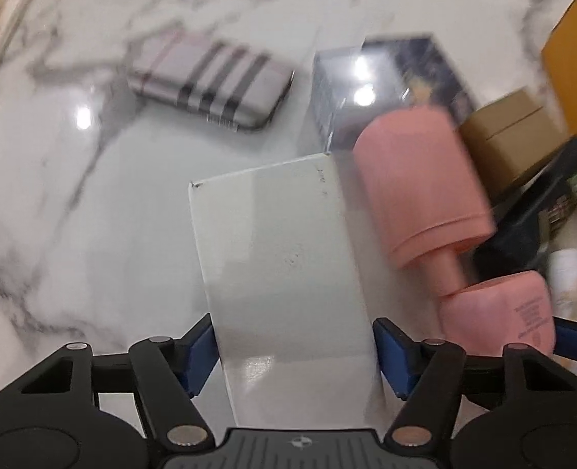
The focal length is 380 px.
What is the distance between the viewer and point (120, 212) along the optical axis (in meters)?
0.216

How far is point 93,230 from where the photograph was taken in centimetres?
21.2

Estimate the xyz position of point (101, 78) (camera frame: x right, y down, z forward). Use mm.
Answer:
(-145, -120, 253)

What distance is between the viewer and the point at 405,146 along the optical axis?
17.7 centimetres

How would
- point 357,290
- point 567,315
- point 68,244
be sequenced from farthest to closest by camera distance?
point 68,244 > point 567,315 > point 357,290

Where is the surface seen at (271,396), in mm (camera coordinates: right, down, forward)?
(-7, 58, 129)

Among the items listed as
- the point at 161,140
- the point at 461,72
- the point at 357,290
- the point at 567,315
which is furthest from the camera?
the point at 461,72

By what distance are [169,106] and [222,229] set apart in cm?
15.2

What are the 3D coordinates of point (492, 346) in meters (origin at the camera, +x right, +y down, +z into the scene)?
(0.086, 0.048, 0.142)

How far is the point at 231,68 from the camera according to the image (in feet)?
0.748

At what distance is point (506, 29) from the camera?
0.293 metres

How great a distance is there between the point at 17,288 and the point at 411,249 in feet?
0.764

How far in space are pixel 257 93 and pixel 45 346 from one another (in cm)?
20.0

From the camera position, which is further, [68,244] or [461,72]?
[461,72]

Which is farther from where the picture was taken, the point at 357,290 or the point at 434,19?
the point at 434,19

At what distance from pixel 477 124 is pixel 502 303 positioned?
0.094 m

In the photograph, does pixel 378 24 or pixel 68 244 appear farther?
pixel 378 24

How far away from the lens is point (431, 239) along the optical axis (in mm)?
166

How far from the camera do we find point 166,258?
0.208 meters

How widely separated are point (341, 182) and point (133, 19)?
23.4 cm

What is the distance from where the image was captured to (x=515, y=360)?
79 mm

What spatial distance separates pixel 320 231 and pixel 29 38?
357 millimetres

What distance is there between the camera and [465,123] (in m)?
0.184
